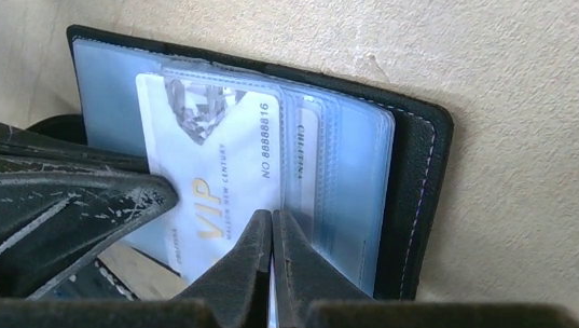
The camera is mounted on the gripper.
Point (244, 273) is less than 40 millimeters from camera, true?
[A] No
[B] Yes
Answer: A
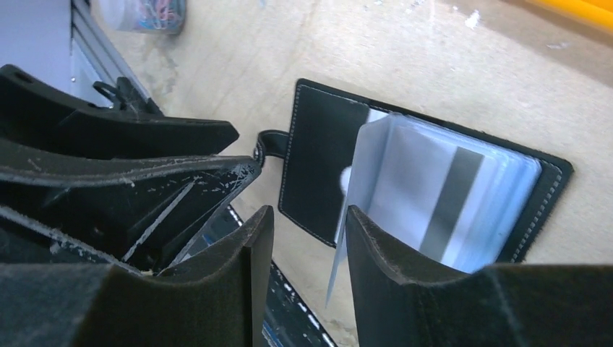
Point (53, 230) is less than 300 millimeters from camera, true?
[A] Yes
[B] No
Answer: A
